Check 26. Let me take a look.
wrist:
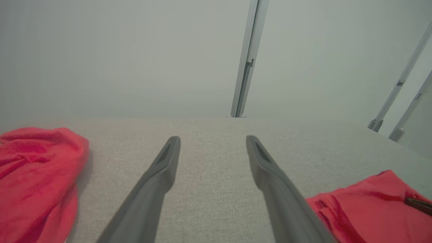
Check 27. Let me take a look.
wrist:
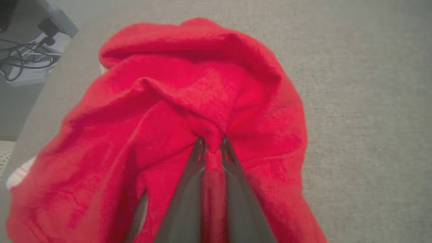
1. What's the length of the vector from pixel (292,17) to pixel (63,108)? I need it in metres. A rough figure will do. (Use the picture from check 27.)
0.27 m.
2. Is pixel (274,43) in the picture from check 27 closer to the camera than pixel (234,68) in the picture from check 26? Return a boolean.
True
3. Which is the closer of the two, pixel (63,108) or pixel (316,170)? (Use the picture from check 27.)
Pixel (316,170).
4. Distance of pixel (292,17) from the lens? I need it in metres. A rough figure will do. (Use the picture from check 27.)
0.19 m.
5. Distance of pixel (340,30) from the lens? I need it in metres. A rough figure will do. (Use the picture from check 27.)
0.18 m.
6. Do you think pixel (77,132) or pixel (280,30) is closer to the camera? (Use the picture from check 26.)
Pixel (77,132).
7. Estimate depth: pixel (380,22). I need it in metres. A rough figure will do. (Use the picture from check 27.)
0.18 m.
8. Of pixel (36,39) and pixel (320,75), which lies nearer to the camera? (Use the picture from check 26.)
Pixel (36,39).
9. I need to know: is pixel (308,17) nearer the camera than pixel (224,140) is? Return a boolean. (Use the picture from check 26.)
False
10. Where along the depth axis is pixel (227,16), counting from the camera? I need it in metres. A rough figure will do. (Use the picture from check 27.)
0.20 m.
